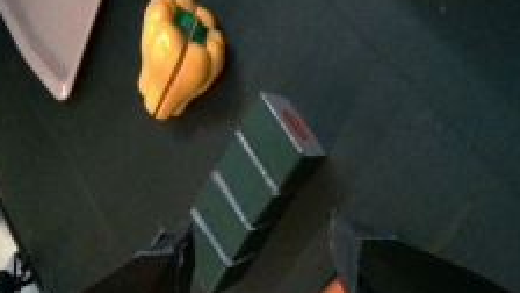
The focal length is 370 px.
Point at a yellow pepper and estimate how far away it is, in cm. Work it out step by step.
Position in the image: (182, 52)
Edges: (143, 53), (224, 60)
Apparent span = sqrt((224 - 143)**2 + (60 - 53)**2) = 81 px
True span ~ 5.0 cm
Depth = focal length * true span / apparent span = 370 * 5.0 / 81 = 22.8 cm
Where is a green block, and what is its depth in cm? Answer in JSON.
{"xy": [228, 224], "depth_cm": 20.8}
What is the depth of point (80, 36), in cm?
31.6
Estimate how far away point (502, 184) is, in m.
0.166
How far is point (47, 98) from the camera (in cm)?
37.1
